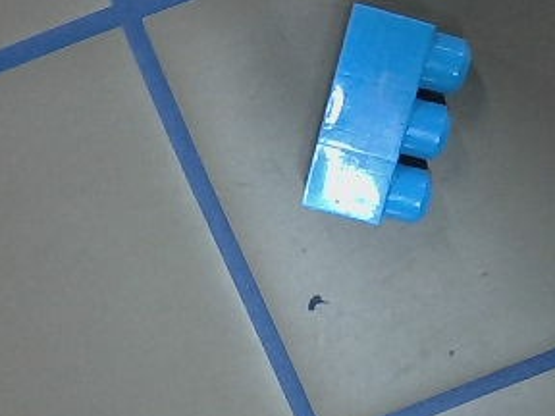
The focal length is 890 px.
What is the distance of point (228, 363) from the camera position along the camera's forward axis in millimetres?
450

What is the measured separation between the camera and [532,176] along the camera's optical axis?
421 millimetres

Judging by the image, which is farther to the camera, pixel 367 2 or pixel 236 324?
pixel 236 324

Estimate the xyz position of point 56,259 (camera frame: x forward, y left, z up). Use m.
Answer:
(0.447, 0.105, -0.024)

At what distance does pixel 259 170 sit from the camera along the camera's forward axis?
16.97 inches

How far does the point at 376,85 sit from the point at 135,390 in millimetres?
195

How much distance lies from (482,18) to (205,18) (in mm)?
129

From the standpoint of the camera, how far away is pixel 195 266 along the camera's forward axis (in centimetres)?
44.3

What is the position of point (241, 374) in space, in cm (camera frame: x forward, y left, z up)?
(45.1, 1.7, -8.3)

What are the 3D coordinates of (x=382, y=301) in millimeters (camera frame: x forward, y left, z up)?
(438, -52, -46)

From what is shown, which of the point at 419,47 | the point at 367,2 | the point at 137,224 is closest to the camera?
the point at 419,47

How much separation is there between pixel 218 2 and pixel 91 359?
18.4 centimetres

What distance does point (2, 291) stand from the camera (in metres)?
0.45

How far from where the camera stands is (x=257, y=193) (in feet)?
1.42

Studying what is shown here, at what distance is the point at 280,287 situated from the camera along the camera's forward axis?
0.44 metres

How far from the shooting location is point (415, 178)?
40.2 cm

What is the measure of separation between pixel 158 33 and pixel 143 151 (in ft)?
0.18

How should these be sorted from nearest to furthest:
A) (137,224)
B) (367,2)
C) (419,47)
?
(419,47) → (367,2) → (137,224)

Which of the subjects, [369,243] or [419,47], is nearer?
[419,47]

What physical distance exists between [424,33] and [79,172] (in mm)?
176

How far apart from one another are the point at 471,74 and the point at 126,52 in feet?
0.53

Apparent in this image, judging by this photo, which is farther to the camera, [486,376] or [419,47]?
[486,376]

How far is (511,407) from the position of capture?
444 mm
